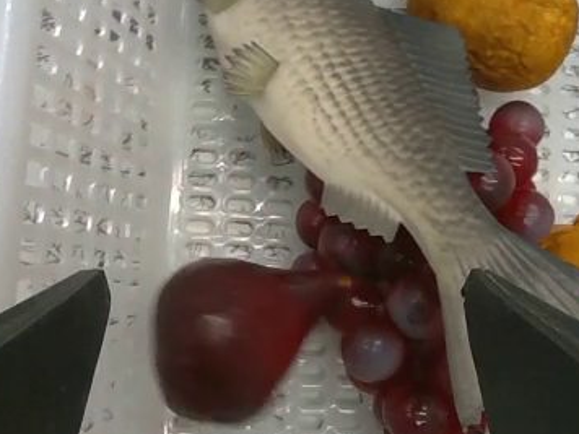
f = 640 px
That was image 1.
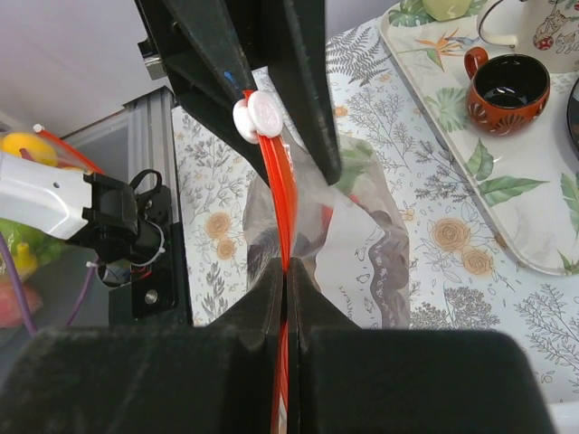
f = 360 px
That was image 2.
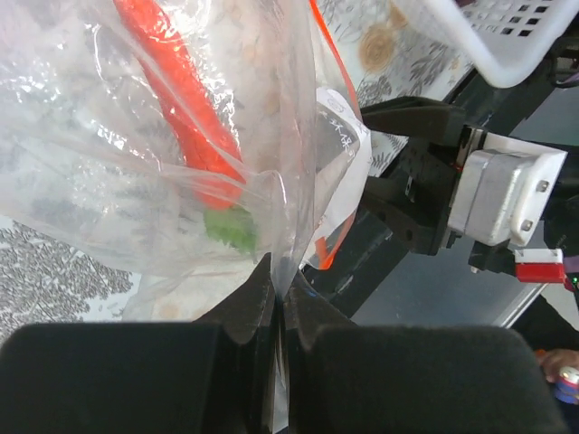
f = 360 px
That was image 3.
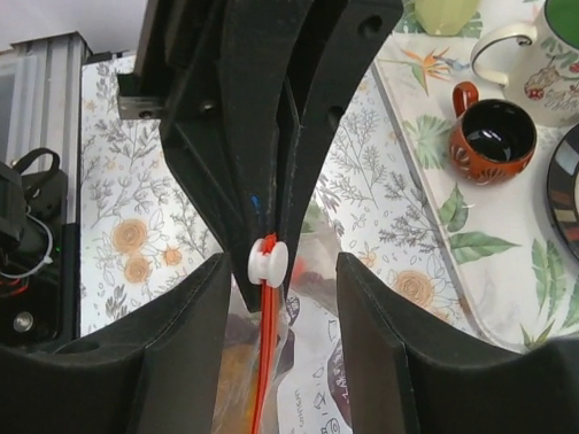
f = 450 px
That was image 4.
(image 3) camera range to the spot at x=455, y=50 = 0.373 m
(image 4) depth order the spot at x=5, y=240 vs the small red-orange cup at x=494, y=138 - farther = the small red-orange cup at x=494, y=138
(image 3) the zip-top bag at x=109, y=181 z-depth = 0.272 m
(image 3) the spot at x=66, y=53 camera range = 0.228 m
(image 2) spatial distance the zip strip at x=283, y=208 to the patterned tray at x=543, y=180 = 0.386 m
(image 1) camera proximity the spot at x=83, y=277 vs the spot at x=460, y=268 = the spot at x=83, y=277
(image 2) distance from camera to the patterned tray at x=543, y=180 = 0.386 m
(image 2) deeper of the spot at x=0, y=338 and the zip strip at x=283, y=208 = the spot at x=0, y=338
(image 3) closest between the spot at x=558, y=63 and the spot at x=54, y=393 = the spot at x=54, y=393
